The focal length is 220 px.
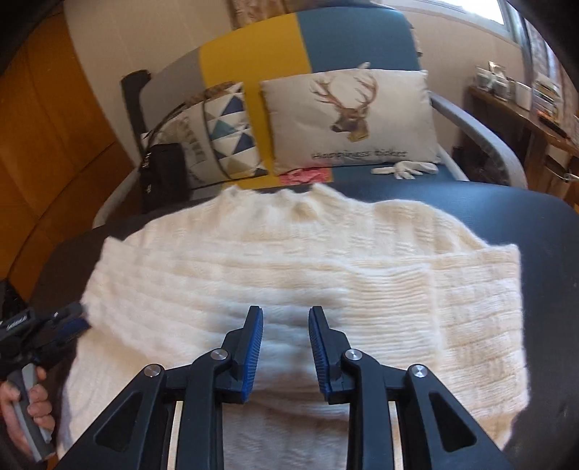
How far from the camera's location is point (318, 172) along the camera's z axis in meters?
0.60

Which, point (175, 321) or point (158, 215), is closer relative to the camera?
point (175, 321)

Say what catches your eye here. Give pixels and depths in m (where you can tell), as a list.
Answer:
- triangle-patterned cushion [232,134]: 0.595 m
- deer cushion [347,119]: 0.492 m
- black bag [163,174]: 0.588 m
- white glove [405,169]: 0.513 m
- cream knitted sweater [290,260]: 0.172 m
- wooden shelf [520,114]

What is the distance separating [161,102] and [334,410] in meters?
1.05

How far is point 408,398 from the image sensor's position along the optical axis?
0.06 metres

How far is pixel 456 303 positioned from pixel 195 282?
19.9 cm

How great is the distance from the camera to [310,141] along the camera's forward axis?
55.7 centimetres

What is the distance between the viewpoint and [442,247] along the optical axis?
0.15m

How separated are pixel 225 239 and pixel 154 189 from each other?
0.60 m

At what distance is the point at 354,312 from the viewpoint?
12.8cm

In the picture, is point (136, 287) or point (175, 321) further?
point (136, 287)

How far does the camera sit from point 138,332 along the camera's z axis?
154 mm

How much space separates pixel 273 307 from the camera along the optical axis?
0.14m

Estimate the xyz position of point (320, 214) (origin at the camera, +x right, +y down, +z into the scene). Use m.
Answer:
(0.033, -0.036, 0.206)

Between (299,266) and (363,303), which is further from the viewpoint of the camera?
(299,266)

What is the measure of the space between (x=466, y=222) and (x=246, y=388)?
0.779 ft

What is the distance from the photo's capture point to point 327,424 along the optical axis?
0.10 meters

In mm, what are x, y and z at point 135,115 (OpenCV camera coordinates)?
(-708, -651, 729)
